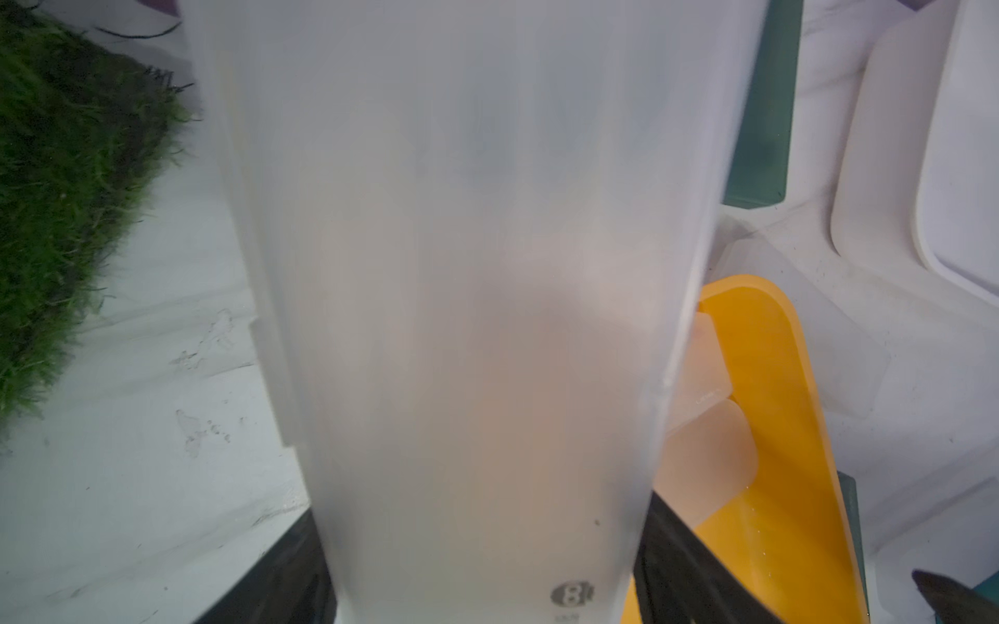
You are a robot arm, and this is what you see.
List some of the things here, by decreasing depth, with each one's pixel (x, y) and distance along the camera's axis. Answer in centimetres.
yellow plastic bin: [786, 537], 29.3 cm
dark green plastic tray: [757, 178], 28.8 cm
white plastic container: [707, 462], 28.1 cm
white plastic container: [703, 381], 27.5 cm

